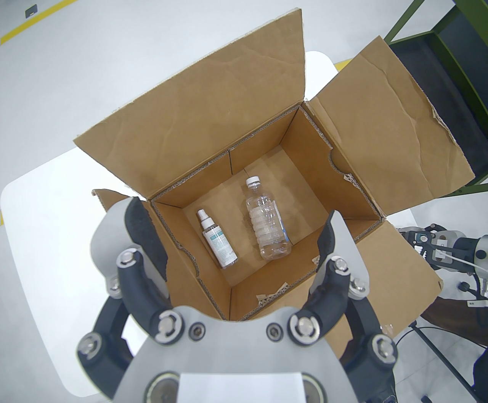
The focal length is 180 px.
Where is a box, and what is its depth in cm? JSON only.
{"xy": [263, 134], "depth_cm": 31.6}
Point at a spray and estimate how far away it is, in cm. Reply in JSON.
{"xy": [216, 238], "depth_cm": 39.0}
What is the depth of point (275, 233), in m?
0.384
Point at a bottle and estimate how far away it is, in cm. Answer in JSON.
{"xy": [267, 224], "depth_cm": 38.7}
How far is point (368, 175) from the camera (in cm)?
27.7
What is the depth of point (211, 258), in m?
0.400
